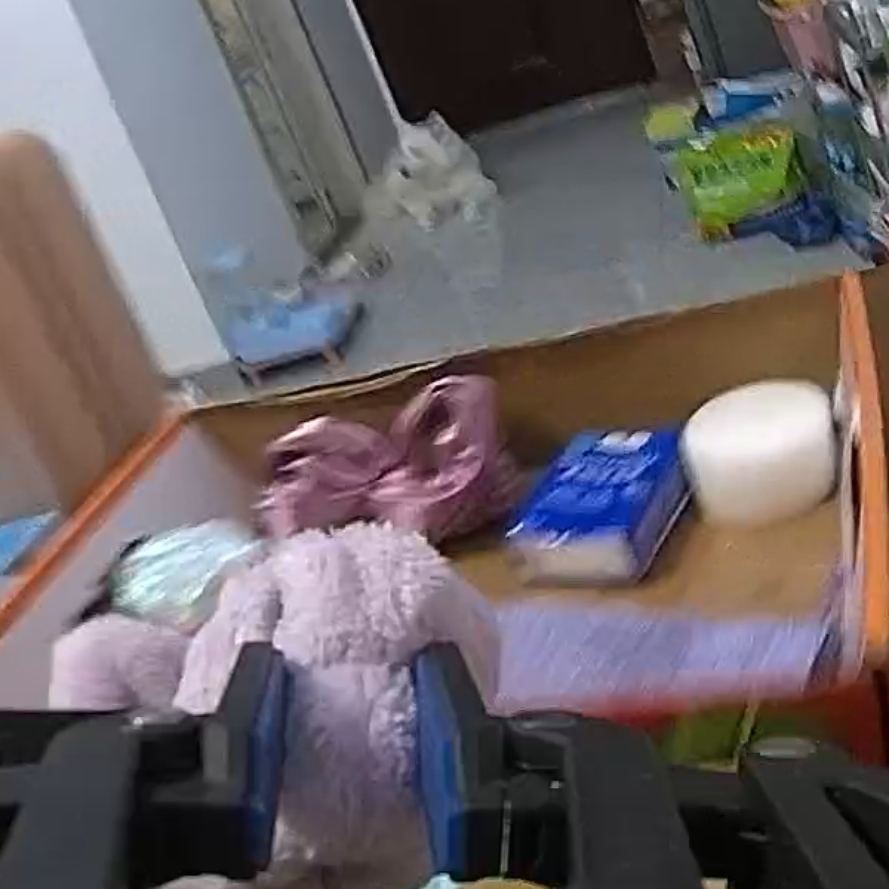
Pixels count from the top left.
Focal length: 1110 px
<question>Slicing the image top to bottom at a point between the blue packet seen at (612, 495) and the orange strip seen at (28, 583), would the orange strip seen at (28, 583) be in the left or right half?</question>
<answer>left</answer>
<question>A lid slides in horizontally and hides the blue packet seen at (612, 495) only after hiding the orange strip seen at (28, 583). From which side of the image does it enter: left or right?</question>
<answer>left</answer>
